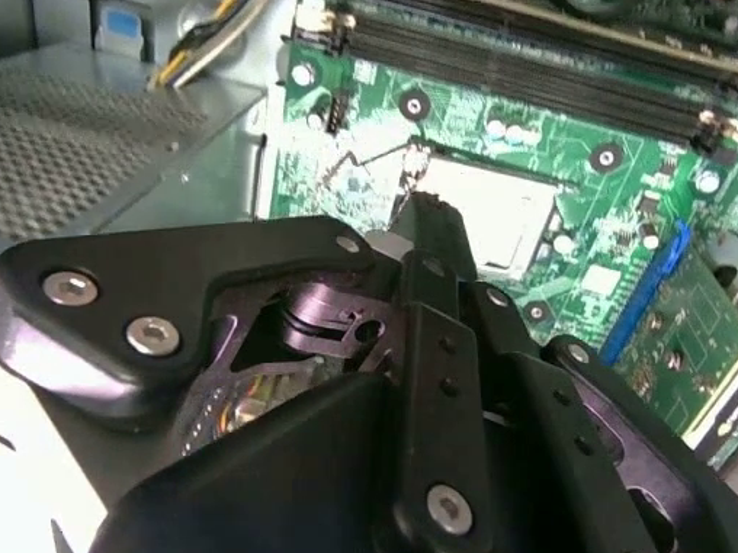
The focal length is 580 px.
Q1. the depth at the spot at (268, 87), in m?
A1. 0.232 m

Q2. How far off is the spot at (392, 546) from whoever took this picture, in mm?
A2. 61 mm

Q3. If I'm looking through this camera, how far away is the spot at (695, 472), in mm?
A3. 96 mm

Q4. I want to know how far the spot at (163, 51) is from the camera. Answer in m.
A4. 0.232 m

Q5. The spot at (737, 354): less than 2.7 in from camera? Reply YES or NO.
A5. NO

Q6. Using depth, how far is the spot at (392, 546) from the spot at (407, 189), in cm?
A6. 18.0 cm

